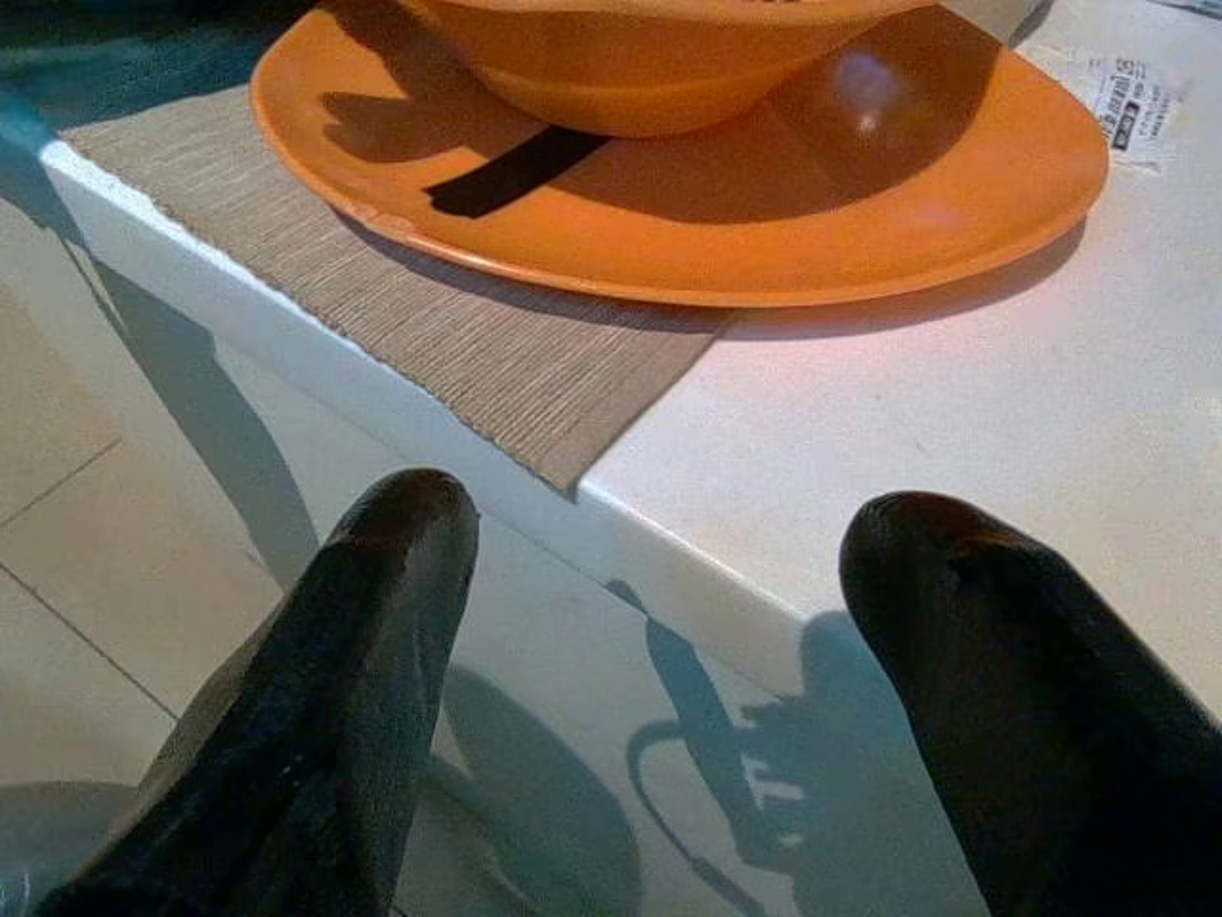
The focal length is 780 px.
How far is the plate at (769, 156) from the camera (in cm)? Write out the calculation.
Physical size ≈ 20.9 cm
Opposite edges: (276, 149), (1107, 161)
Apparent size = √((1107 - 276)² + (161 - 149)²) = 831 px
Distance from the camera = focal length · physical size / apparent size = 780 · 20.9 / 831 = 19.6 cm
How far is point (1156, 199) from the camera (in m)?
0.22
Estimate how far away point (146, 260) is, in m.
0.22
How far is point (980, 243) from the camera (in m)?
0.18
